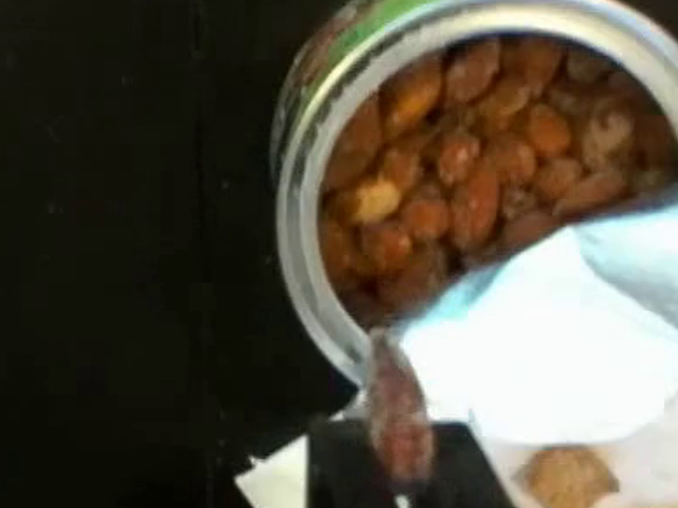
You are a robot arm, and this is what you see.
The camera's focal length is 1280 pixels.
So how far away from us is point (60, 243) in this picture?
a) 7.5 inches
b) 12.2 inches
b
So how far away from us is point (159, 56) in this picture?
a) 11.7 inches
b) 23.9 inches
a
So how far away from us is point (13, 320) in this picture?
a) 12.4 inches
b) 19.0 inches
a
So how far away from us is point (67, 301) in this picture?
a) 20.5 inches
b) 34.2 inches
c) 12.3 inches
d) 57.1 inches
c
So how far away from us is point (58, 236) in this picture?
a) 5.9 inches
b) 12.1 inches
b
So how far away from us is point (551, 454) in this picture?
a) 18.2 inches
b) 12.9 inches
b
